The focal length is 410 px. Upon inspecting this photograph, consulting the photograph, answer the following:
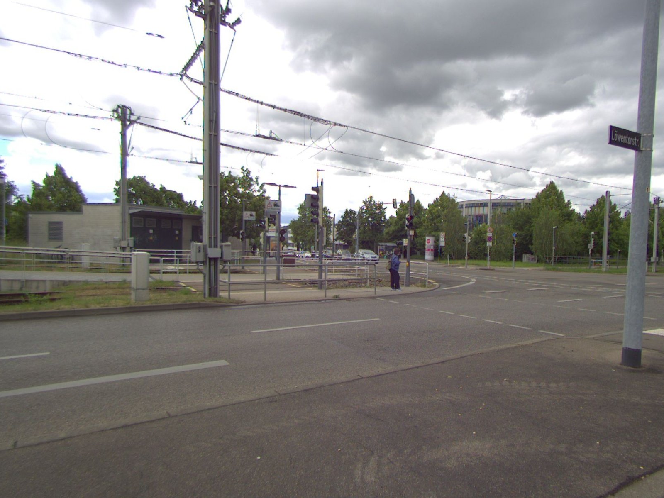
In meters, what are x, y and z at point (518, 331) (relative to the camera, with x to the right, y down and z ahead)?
(3.44, 1.46, 7.43)

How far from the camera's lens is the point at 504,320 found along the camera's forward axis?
8.67 meters

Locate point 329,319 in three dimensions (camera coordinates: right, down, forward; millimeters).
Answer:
(-55, 1404, 8480)

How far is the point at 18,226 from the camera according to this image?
109 feet

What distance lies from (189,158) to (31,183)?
29222 millimetres

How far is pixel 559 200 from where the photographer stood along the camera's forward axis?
6511 centimetres

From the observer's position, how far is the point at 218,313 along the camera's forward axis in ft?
29.2

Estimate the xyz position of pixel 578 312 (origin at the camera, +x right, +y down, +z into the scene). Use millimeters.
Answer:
(6104, 1502, 9970)

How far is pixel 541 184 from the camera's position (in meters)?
66.9

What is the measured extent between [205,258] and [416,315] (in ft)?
19.1

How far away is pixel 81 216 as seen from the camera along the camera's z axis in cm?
2793

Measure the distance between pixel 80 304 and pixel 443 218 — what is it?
58161mm

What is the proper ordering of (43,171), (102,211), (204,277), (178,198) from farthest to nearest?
(178,198) → (43,171) → (102,211) → (204,277)

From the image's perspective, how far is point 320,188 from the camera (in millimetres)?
15006

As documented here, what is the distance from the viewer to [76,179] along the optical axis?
139 feet

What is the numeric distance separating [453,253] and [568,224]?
1633 cm

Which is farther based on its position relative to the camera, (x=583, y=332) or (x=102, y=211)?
(x=102, y=211)

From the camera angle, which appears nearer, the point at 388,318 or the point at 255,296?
the point at 388,318

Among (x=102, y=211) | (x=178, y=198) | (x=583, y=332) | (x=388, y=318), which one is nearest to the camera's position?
(x=583, y=332)

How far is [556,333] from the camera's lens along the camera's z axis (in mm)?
6875

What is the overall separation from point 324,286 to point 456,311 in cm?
627

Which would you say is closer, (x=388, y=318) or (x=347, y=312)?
(x=388, y=318)

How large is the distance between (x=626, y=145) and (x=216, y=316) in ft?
24.5
